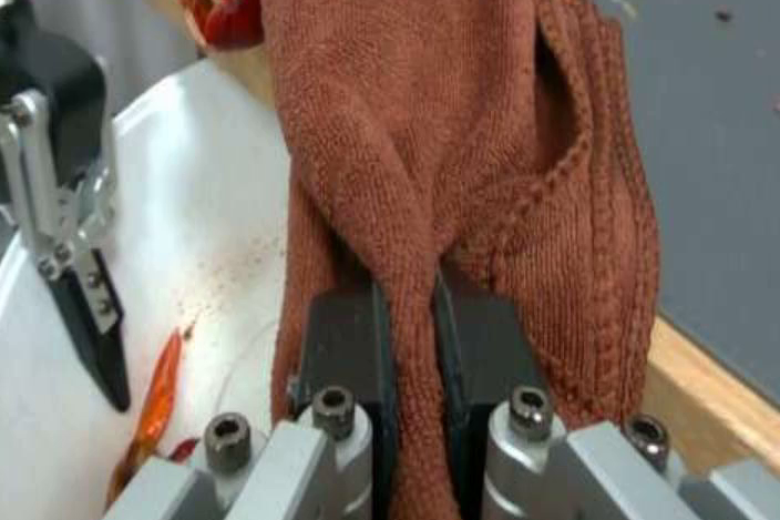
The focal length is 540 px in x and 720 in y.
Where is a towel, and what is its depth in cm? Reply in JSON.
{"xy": [443, 73], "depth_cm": 14.8}
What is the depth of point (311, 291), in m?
0.13
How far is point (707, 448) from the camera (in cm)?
13.4
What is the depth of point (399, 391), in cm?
10.4
